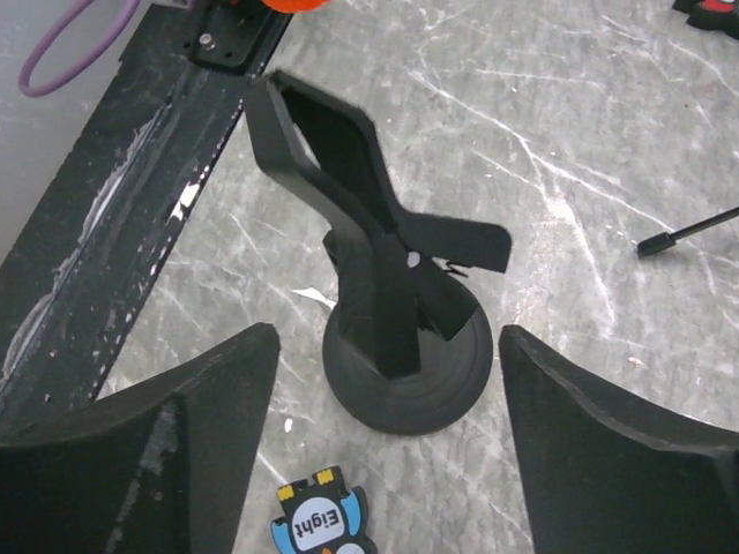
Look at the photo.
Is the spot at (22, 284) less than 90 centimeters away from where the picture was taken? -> Yep
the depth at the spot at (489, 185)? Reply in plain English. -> Maybe 35.7 centimeters.
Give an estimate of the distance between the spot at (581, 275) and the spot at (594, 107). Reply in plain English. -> About 13.4 centimeters, straight-line.
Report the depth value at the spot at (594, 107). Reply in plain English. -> 36.4 centimeters or so.
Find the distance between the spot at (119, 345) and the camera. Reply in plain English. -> Around 36.2 centimeters.
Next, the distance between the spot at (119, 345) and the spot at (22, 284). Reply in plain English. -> Best guess: 9.4 centimeters.
